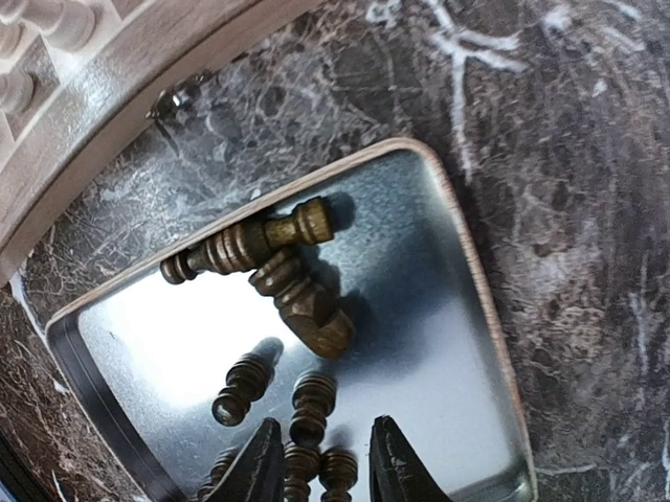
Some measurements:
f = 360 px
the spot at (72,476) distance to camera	153 millimeters
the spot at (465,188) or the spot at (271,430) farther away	the spot at (465,188)
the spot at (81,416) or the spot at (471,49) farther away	the spot at (81,416)
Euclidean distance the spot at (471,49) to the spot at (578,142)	51 millimeters
